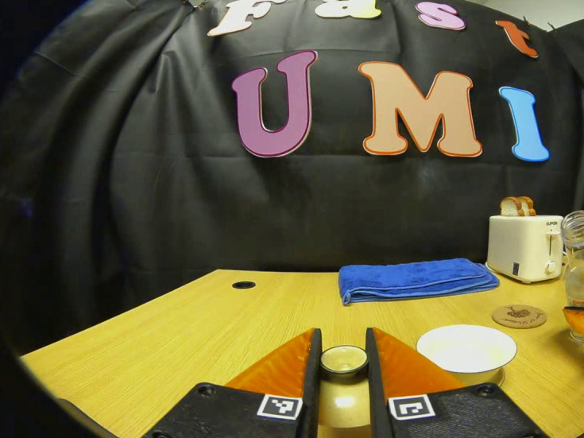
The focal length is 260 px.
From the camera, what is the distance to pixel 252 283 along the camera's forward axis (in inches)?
22.80

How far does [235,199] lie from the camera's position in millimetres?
688

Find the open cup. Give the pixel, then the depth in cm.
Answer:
[466, 348], 14.0 cm

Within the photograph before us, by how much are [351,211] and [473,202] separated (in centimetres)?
34.0

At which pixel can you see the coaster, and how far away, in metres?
(519, 316), 0.228 metres

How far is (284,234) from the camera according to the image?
2.235 feet

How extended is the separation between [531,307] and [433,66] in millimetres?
740

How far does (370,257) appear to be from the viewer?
629 millimetres

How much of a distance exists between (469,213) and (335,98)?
1.653ft

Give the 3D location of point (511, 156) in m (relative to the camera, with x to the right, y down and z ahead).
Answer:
(0.607, -0.211, 0.500)

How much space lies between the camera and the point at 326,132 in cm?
62.0

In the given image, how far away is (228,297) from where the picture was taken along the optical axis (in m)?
0.468

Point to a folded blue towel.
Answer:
(416,281)

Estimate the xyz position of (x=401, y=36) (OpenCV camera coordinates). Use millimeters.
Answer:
(301, -662, 547)

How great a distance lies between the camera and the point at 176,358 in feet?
0.757

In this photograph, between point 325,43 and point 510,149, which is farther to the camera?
point 325,43

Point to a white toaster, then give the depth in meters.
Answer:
(524, 248), 0.349 meters

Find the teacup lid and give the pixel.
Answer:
(343, 361)

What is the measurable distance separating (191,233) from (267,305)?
374mm

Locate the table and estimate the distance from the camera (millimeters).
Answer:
(170, 334), 290 millimeters

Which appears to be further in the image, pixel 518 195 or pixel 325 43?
pixel 325 43

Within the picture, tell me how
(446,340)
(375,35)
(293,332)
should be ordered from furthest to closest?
1. (375,35)
2. (293,332)
3. (446,340)

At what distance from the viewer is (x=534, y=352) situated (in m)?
0.140
